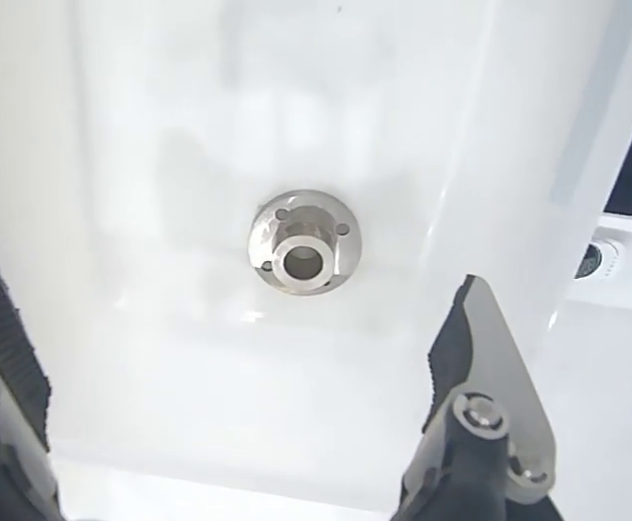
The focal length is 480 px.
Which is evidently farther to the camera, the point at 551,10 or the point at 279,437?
the point at 279,437

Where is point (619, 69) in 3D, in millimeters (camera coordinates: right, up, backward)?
(122, 77, -210)

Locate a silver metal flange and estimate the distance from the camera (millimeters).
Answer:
(305, 244), 220 millimeters

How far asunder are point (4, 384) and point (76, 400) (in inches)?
10.09

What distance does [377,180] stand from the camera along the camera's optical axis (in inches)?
9.12

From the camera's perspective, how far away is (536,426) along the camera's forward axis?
0.094m

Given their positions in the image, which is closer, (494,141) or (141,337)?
(494,141)

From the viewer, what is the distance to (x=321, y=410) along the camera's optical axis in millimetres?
303

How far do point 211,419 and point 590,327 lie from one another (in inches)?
35.34

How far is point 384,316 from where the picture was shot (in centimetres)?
26.9

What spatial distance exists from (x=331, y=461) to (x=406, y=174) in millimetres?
202

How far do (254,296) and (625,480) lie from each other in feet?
4.396

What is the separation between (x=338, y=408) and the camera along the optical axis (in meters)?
0.302

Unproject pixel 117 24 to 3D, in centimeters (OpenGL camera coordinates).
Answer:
(-8.6, 10.5, -19.4)

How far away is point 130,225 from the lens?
241 mm

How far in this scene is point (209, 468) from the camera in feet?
1.088

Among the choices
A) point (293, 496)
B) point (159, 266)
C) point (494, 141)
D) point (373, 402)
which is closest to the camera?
point (494, 141)

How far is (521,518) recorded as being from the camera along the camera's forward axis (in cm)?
8.4
